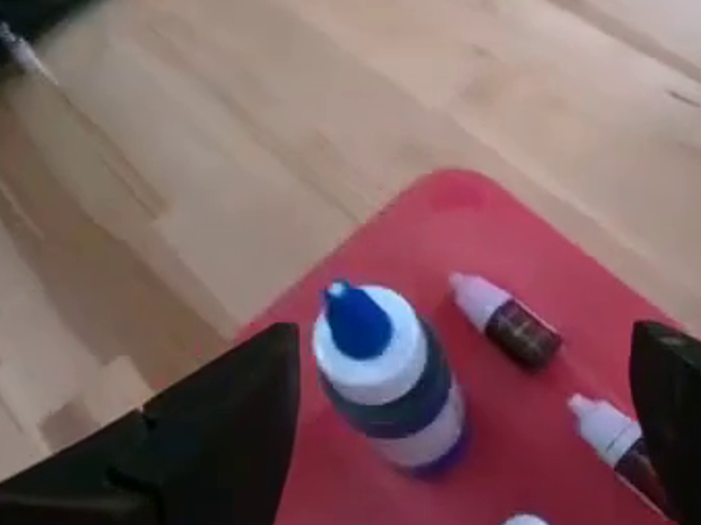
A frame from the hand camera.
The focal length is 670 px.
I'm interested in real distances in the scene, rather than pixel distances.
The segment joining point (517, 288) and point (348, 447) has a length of 0.086 m.
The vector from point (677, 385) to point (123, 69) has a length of 0.368 m.
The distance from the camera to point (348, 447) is 0.253 m.
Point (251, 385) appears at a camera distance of 0.084 m.
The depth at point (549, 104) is 0.304 m.
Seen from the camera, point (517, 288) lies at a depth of 0.248 m.
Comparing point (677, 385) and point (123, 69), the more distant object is point (123, 69).
